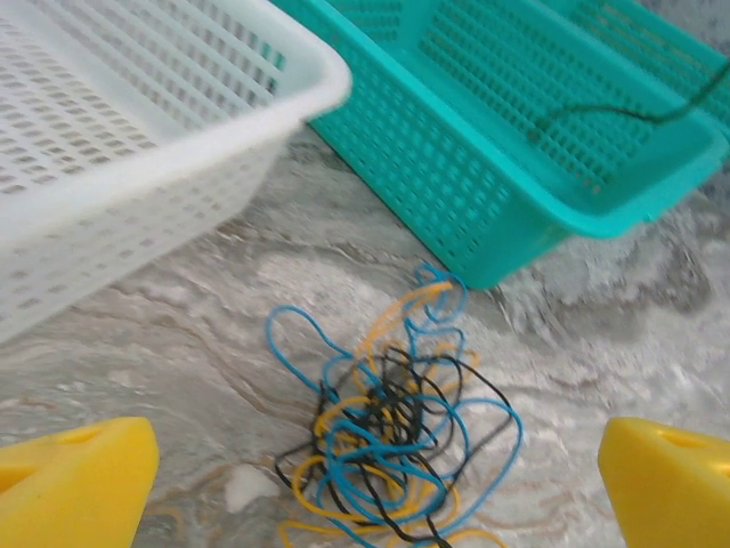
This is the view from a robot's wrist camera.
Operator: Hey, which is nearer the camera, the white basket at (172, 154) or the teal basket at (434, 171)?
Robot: The white basket sits closer.
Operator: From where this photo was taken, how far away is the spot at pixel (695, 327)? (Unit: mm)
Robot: The depth is 357 mm.
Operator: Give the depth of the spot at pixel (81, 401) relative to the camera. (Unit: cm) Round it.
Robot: I'd estimate 19 cm.
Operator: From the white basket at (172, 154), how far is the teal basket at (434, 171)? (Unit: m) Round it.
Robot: Roughly 0.16 m in a straight line.
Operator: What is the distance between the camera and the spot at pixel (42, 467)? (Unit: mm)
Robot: About 69 mm.
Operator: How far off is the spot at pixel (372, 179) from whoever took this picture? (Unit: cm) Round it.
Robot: It's 32 cm away.
